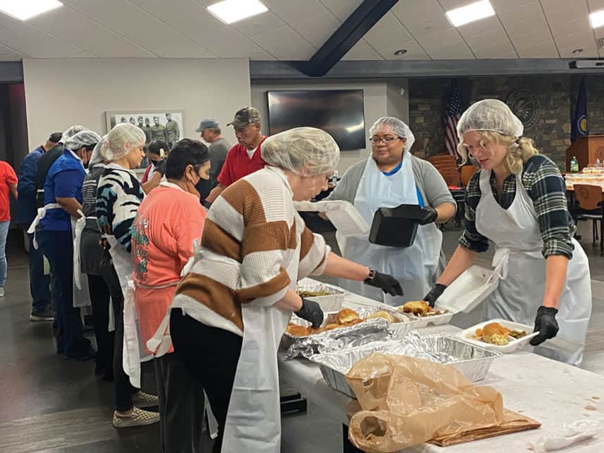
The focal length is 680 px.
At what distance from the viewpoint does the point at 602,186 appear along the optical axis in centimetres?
805

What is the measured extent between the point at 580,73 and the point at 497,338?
12.1m

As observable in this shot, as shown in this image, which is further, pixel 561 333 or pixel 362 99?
pixel 362 99

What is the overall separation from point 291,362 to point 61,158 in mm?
2766

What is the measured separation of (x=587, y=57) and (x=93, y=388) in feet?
36.2

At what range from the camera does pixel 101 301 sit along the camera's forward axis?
3950 millimetres

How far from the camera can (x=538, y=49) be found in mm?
11223

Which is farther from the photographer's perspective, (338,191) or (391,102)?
(391,102)

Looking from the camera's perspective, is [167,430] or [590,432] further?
[167,430]

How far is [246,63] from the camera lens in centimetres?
974

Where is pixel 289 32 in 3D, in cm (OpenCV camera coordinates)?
(-17, -256, 901)

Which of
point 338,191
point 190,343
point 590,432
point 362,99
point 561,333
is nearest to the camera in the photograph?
point 590,432

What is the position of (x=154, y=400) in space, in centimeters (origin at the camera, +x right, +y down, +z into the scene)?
(-78, 93, 362)

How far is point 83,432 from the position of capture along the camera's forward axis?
3.28 m

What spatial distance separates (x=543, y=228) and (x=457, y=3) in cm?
751

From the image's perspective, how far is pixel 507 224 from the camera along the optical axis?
7.78 feet

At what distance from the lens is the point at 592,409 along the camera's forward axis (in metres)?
1.55

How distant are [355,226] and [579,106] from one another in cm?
1234

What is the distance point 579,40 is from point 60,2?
26.7ft

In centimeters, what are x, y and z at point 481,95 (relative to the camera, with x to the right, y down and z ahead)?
(349, -256, 1337)

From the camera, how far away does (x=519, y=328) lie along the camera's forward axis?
215 cm

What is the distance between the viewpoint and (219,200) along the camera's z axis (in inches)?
72.1

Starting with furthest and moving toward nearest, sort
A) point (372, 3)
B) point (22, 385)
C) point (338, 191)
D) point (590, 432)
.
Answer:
1. point (372, 3)
2. point (22, 385)
3. point (338, 191)
4. point (590, 432)
